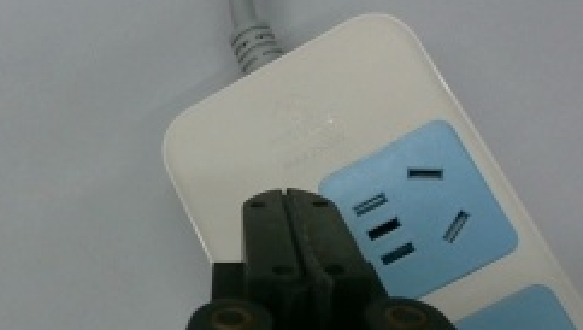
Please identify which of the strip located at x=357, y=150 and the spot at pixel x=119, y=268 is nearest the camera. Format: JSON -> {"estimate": "strip located at x=357, y=150"}
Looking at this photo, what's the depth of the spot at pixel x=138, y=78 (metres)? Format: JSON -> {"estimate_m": 0.170}
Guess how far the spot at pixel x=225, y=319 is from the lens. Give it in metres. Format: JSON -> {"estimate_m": 0.070}
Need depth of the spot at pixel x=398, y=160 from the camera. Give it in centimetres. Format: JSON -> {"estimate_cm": 12.5}
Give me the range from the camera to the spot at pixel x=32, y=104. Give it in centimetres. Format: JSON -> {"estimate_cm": 17.2}
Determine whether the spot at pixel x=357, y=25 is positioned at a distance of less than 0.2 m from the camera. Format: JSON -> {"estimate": true}
